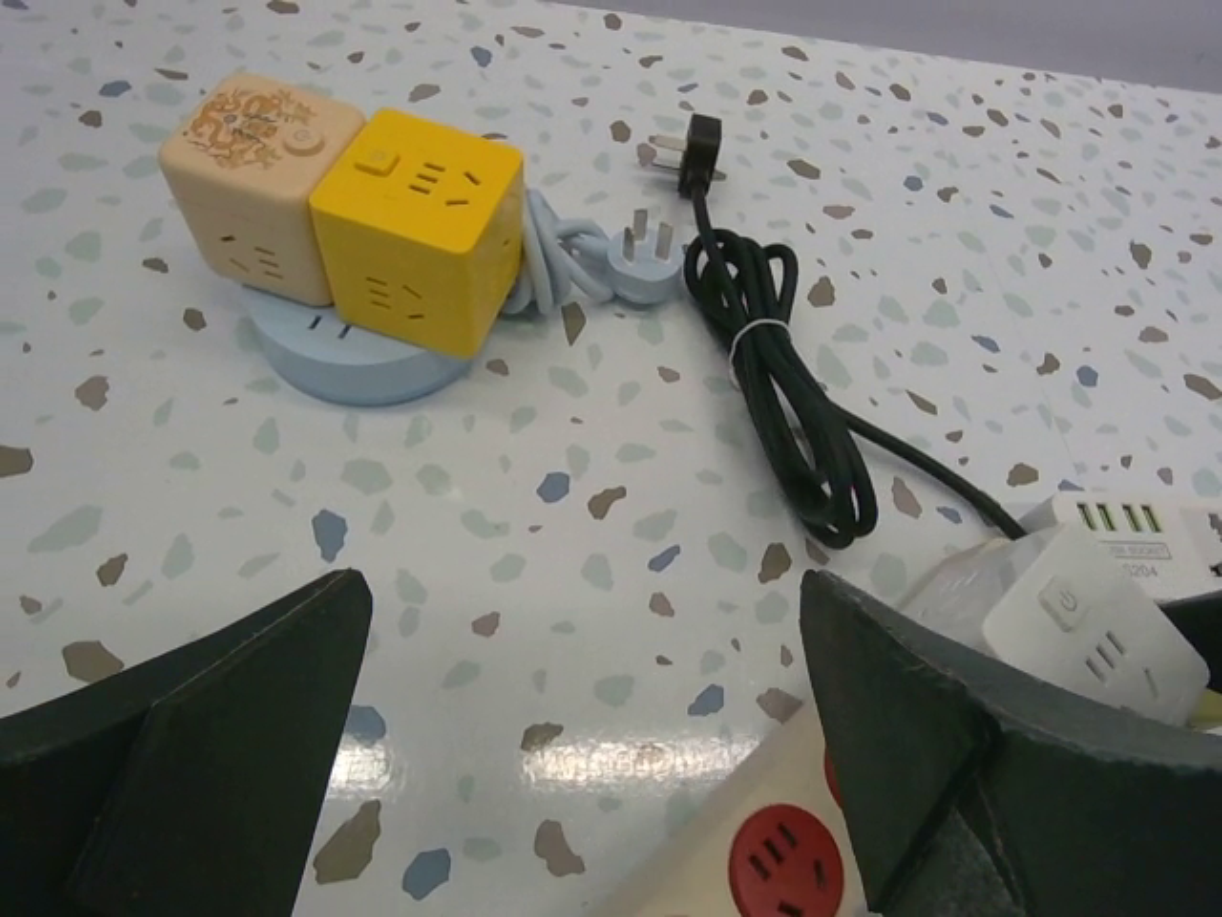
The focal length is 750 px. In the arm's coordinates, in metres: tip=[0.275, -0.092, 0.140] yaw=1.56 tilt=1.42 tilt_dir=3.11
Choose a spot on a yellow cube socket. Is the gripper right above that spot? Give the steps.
Yellow cube socket: at (417, 209)
Where the gripper would land: (543, 738)
Error right in the image ~ -0.057 m
Error up in the image ~ 0.150 m
Image right, in the arm's axes = (cos(yaw), sin(yaw)) = (cos(1.56), sin(1.56)) = (0.011, 1.000)
Image up, in the arm's axes = (-sin(yaw), cos(yaw)) = (-1.000, 0.011)
Move = error right * image right + error up * image up = -0.057 * (0.011, 1.000) + 0.150 * (-1.000, 0.011) = (-0.151, -0.055) m
Target = tip + move = (0.275, -0.092) + (-0.151, -0.055) = (0.124, -0.147) m
Distance to move = sqrt((-0.151)**2 + (-0.055)**2) = 0.161 m
Lined up (within 0.02 m)? 0.161 >= 0.02, so no
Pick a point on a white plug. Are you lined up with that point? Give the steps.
White plug: at (1041, 600)
Where the gripper would land: (543, 738)
Error right in the image ~ 0.131 m
Error up in the image ~ 0.018 m
Image right, in the arm's axes = (cos(yaw), sin(yaw)) = (cos(1.56), sin(1.56)) = (0.011, 1.000)
Image up, in the arm's axes = (-sin(yaw), cos(yaw)) = (-1.000, 0.011)
Move = error right * image right + error up * image up = 0.131 * (0.011, 1.000) + 0.018 * (-1.000, 0.011) = (-0.017, 0.131) m
Target = tip + move = (0.275, -0.092) + (-0.017, 0.131) = (0.258, 0.039) m
Distance to move = sqrt((-0.017)**2 + 0.131**2) = 0.132 m
Lined up (within 0.02 m)? 0.132 >= 0.02, so no
